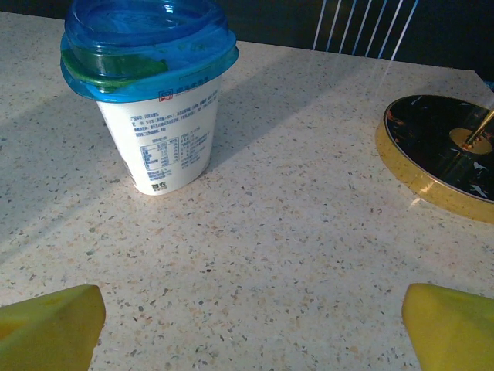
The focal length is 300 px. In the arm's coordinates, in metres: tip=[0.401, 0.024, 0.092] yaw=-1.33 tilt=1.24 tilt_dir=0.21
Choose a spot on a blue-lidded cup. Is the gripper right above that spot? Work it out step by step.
Blue-lidded cup: pixel (150, 100)
Going straight down, the gripper lands at: (236, 369)
Error right in the image ≈ -0.051 m
Error up in the image ≈ 0.097 m
Image right, in the arm's axes = (cos(yaw), sin(yaw)) = (cos(-1.33), sin(-1.33)) = (0.238, -0.971)
Image up, in the arm's axes = (-sin(yaw), cos(yaw)) = (0.971, 0.238)
Move = error right × image right + error up × image up = -0.051 × (0.238, -0.971) + 0.097 × (0.971, 0.238) = (0.082, 0.073) m
Goal = tip + move = (0.401, 0.024) + (0.082, 0.073) = (0.483, 0.097) m
Distance to move = √(0.082² + 0.073²) = 0.110 m
Lined up (within 0.02 m)? 0.110 ≥ 0.02, so no
